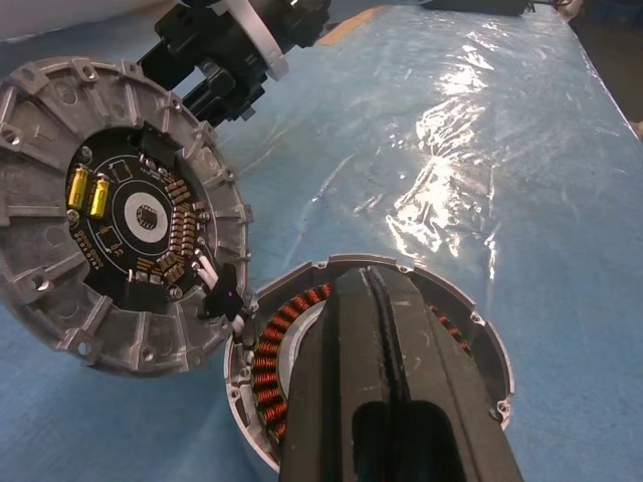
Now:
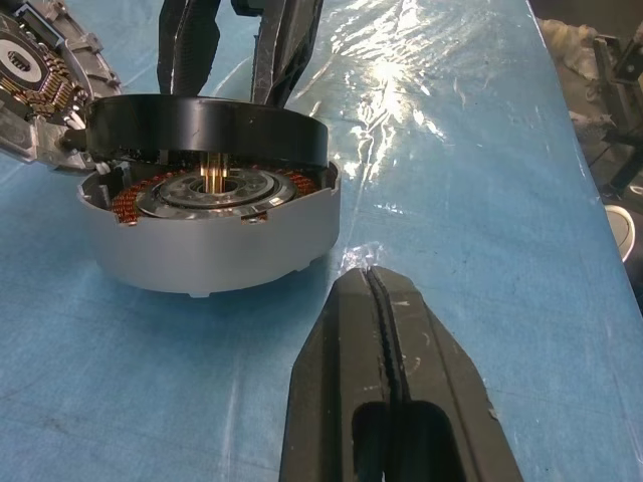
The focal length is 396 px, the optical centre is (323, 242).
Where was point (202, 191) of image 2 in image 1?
hidden
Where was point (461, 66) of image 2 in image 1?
[567, 175]
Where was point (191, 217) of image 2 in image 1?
hidden
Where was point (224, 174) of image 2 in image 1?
hidden
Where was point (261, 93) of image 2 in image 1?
moved
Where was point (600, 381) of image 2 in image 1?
out of view
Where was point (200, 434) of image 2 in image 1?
out of view
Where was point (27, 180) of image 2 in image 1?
hidden
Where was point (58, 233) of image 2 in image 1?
hidden
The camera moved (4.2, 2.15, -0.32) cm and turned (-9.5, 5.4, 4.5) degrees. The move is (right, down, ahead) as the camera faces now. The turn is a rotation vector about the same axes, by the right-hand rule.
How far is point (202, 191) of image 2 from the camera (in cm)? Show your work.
Match in image 1: hidden, so can't triangulate
Depth ≈ 12.0 cm
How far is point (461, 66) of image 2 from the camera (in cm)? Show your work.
Match in image 1: (567, 175)
Lens distortion: small
With the camera's turn undone = (567, 175) rotated by (9.5, -5.4, -4.5) degrees = (519, 93)
Shift in x = 519 − 461 = 58 px
Pixels from centre = 519 − 323 = 196 px
Depth = (focal length × move right − pixels from centre × move ahead) / shift = (396 × 4.2 − 196 × (-0.32)) / 58 = (1663.2 − (-62.72)) / 58 = 1725.92 / 58 = 29.8 cm
